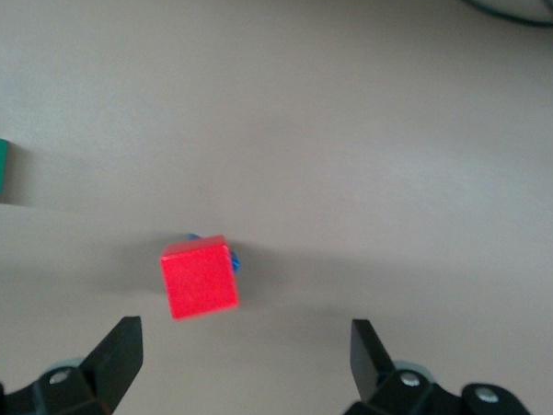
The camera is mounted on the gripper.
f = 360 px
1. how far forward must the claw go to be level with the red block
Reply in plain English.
Projected onto the approach axis, the distance from the fingertips to the red block comes to 95mm.
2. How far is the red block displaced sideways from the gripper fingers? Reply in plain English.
The lateral shift required before the jaws line up with the red block is 44mm left.
